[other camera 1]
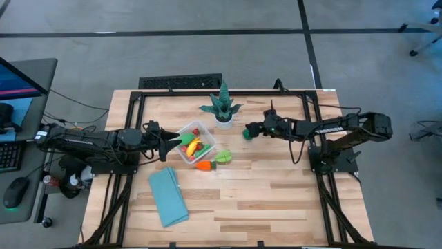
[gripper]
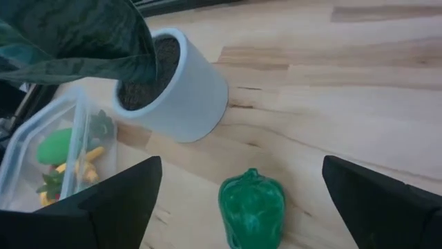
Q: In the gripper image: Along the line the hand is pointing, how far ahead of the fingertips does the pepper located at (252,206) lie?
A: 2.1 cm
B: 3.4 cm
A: A
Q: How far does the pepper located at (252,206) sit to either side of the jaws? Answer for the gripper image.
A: Right: 0.9 cm.
